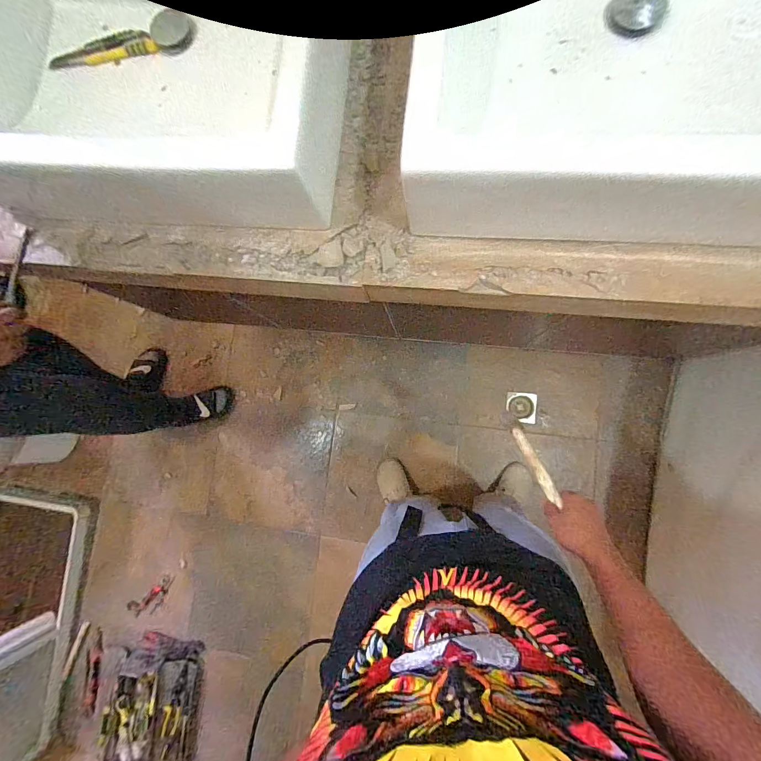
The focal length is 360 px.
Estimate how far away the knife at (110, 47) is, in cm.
57.7
